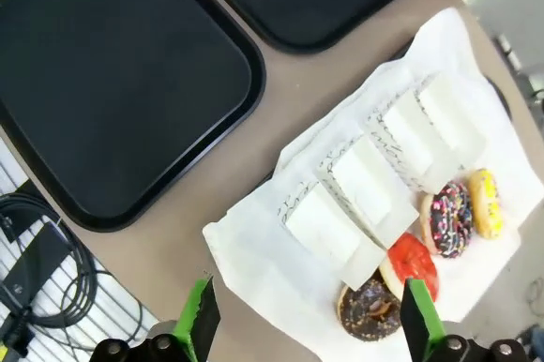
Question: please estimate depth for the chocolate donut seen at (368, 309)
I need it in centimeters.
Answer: 31.6 cm

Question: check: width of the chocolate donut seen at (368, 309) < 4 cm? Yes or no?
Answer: no

